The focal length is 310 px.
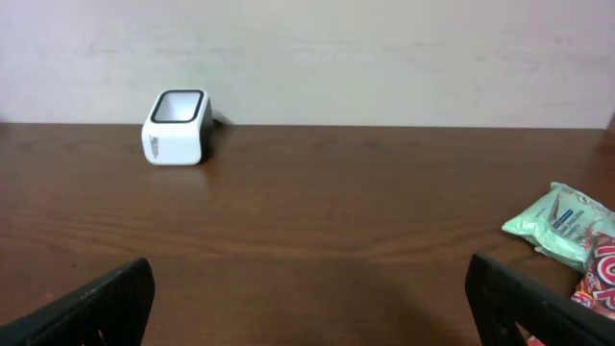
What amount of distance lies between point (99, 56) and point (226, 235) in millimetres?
459

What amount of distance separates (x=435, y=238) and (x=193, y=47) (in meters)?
0.496

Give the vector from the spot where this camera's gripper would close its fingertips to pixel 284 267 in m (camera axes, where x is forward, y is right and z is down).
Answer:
(0.215, -0.019, 0.060)

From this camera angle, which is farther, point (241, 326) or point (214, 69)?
point (214, 69)

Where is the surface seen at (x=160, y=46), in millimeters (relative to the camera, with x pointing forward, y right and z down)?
(552, -256, -223)

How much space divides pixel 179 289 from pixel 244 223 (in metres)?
0.103

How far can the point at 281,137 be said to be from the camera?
564mm

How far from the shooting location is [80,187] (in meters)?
0.440

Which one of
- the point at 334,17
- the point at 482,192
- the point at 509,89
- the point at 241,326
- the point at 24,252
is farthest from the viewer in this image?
the point at 509,89

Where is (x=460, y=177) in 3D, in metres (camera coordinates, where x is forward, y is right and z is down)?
(0.440, 0.221, 0.008)

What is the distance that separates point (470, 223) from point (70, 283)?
16.77 inches

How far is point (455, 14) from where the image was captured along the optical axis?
0.498 m

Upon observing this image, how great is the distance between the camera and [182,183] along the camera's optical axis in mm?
444

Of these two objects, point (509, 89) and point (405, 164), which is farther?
point (509, 89)

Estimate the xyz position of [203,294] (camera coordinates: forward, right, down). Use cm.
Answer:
(28.5, -9.3, 11.3)

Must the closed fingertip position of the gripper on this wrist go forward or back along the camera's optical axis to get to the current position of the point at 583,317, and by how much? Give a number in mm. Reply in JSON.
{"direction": "back", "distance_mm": 35}

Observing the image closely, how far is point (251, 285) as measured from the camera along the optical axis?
29.2 centimetres

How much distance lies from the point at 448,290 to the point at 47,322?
0.297m

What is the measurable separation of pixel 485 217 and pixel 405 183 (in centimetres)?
10.7

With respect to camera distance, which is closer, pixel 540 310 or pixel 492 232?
pixel 540 310

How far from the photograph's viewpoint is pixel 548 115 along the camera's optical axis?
0.572m

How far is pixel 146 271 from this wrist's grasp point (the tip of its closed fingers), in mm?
46

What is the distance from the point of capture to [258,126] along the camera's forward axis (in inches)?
23.99

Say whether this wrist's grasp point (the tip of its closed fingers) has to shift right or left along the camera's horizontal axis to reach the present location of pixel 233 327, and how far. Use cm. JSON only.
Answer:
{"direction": "left", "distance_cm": 5.9}

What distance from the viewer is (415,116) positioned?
589 mm

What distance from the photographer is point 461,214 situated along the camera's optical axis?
0.372 metres

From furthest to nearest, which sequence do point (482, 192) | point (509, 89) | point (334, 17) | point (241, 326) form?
point (509, 89) > point (334, 17) > point (482, 192) > point (241, 326)
